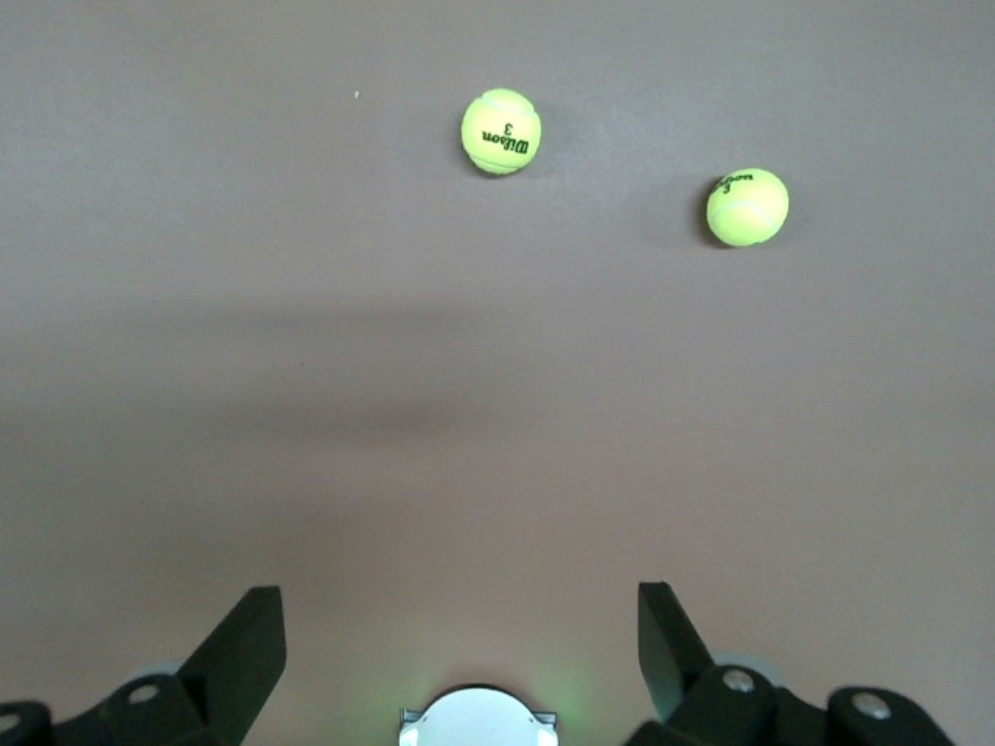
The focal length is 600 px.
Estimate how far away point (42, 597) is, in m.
0.68
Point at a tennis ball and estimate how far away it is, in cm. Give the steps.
Location: (502, 128)
Endpoints: (501, 89), (501, 173)
Span in pixels = 173 − 89 = 84 px
Real span ≈ 6.7 cm
Distance = focal length × real span ÷ span in pixels = 600 × 6.7 ÷ 84 = 47.9 cm
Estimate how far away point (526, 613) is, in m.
0.68
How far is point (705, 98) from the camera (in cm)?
54.2
